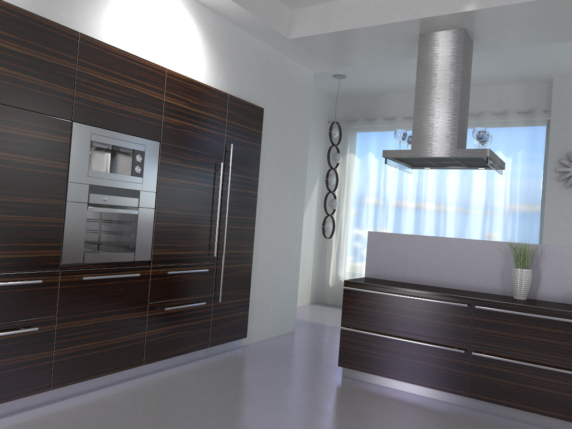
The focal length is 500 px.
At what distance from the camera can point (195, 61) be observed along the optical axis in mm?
4361

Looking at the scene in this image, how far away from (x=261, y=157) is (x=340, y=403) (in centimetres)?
265

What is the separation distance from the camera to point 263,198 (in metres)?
5.38

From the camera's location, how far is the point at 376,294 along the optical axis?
4.23 meters

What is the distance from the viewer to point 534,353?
358 centimetres

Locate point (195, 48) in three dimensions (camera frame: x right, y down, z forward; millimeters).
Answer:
(-797, -1455, 4351)

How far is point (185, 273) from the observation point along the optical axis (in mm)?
4315

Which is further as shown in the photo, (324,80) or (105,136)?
(324,80)

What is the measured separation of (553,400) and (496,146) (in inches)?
171

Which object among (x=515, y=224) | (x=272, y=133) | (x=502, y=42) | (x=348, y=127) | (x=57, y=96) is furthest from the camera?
(x=348, y=127)

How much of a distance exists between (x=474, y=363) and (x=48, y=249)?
3171 millimetres

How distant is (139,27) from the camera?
3.82 meters

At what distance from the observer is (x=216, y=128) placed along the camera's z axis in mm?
4556

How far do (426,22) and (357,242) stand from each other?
4.22 metres

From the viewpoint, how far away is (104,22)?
355 centimetres

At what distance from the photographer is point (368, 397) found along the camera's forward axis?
3.89 metres

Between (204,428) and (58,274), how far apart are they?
1.39 meters

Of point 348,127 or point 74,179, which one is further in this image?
point 348,127

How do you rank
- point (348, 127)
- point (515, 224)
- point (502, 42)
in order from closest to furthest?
point (502, 42) < point (515, 224) < point (348, 127)

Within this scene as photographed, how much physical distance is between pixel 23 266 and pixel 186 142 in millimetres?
1686

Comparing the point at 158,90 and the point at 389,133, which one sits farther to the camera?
the point at 389,133

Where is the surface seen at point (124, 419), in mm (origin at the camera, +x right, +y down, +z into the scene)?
(-1029, 1307, 3163)

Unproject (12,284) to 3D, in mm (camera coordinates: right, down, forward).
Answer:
(-1647, 418, 2977)
